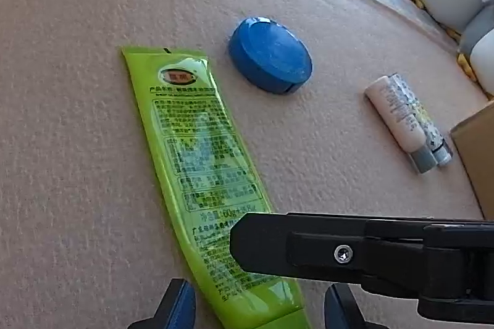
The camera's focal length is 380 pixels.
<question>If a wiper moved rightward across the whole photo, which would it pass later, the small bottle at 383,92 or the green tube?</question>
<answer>The small bottle</answer>
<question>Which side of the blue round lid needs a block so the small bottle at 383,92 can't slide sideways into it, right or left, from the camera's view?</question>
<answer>Right</answer>
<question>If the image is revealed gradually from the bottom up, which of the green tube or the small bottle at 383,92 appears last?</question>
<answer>The small bottle</answer>
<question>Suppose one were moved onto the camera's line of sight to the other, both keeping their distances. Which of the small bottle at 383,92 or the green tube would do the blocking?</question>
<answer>The green tube</answer>
